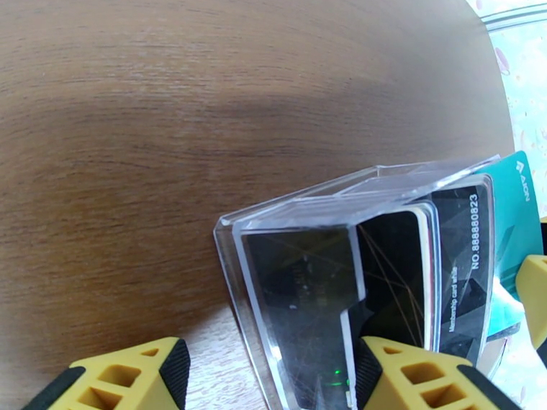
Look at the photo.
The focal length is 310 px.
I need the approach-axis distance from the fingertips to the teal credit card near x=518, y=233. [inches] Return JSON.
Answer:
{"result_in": 0.8}
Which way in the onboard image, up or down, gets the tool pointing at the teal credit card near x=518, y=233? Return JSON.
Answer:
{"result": "up"}
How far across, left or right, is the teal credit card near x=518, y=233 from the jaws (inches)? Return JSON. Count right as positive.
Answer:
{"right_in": 4.1}
